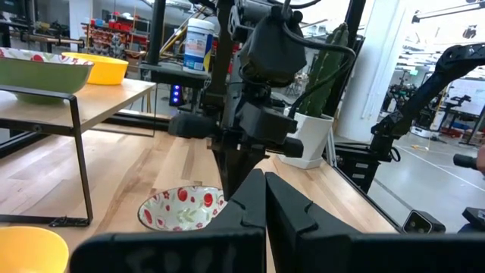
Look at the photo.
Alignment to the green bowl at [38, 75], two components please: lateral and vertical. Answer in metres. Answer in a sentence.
Correction is 0.281 m to the left and 0.025 m up.
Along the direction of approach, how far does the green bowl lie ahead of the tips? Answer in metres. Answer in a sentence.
I'd say 0.229 m.
